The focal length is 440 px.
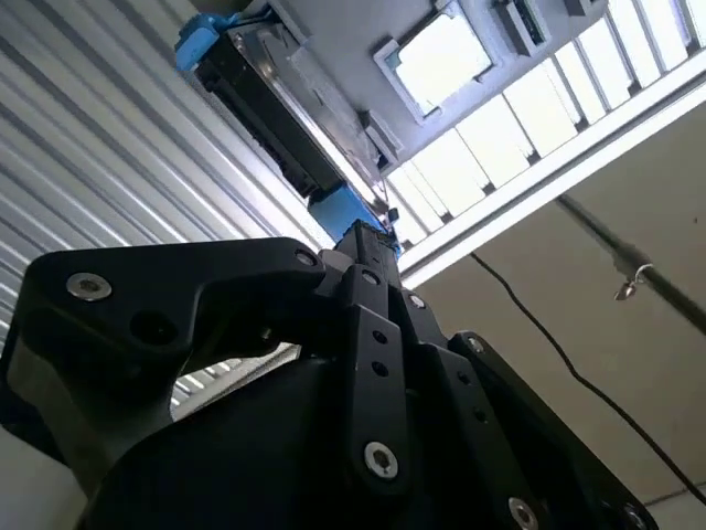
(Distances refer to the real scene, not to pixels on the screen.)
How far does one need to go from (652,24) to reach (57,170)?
17.22 inches

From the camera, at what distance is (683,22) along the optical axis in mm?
287

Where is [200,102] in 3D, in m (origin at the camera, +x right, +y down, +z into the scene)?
(-0.107, -0.114, 0.308)

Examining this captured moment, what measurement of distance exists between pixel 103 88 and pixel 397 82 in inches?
8.05

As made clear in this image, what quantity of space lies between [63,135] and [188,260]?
0.30 meters

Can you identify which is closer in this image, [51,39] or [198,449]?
[198,449]

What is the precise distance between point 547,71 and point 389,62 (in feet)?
0.37

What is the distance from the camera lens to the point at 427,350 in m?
0.10

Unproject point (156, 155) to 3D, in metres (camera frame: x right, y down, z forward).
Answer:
(-0.147, -0.081, 0.328)

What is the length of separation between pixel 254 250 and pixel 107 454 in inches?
2.12

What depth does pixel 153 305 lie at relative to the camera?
2.98 inches

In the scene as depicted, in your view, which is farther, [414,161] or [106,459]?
[414,161]

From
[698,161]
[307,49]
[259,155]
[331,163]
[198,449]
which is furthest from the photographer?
[698,161]

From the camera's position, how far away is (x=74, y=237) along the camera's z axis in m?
0.36

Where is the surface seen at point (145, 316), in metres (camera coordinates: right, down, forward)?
(-0.035, 0.009, 0.074)

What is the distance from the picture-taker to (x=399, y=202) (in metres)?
0.36

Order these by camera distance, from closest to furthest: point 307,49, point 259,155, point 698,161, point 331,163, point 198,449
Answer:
1. point 198,449
2. point 331,163
3. point 307,49
4. point 259,155
5. point 698,161

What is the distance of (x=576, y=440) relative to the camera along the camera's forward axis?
0.10 m

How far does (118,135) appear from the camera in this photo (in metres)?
0.32

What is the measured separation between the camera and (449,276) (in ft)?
3.72

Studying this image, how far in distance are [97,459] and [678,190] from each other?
3.662ft

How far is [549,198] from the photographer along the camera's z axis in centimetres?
35.1

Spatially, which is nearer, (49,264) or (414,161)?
(49,264)
